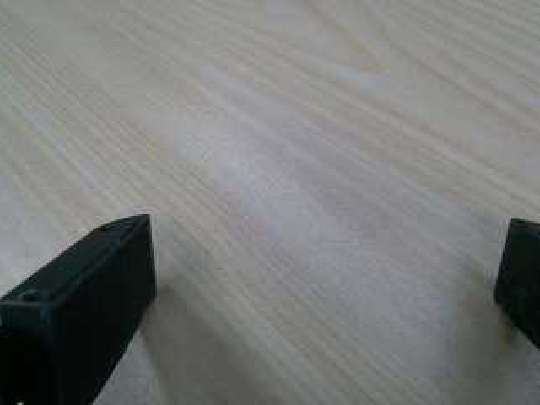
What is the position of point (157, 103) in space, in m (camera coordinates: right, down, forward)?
(-0.039, -0.034, 0.130)

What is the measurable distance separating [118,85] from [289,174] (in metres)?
0.072

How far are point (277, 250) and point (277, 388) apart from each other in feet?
0.114

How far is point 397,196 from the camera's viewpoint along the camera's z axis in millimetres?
109

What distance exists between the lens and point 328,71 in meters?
0.134

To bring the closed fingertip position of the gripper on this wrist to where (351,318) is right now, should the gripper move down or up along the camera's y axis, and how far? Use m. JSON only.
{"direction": "down", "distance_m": 0.023}

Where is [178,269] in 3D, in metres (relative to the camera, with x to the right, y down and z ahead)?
(-0.025, 0.018, 0.102)

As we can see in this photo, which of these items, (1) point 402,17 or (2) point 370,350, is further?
(1) point 402,17

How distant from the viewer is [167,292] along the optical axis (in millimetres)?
99

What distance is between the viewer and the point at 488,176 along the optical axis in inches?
4.37

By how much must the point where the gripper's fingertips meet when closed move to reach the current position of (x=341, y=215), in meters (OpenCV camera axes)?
(0.007, -0.003, -0.005)

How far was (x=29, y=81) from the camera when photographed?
5.41 inches

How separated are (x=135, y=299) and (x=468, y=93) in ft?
0.410

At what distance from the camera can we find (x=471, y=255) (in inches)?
3.93

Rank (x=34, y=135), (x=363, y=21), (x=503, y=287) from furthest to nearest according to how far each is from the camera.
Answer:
(x=363, y=21) > (x=34, y=135) > (x=503, y=287)

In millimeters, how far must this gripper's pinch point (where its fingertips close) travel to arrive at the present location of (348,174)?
18

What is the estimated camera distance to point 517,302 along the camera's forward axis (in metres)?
0.075

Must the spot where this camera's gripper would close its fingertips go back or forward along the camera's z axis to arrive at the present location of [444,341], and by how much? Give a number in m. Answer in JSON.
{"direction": "back", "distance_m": 0.022}

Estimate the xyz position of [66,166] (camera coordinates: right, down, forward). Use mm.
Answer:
(-64, -12, 120)

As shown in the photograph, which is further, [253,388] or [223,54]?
[223,54]

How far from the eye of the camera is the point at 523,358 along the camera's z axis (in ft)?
0.286

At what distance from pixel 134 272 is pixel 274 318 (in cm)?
3.8

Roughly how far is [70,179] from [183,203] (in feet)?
0.123

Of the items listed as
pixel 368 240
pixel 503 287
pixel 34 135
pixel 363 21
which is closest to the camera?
pixel 503 287

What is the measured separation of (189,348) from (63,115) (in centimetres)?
9.1

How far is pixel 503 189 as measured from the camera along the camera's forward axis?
4.28 inches
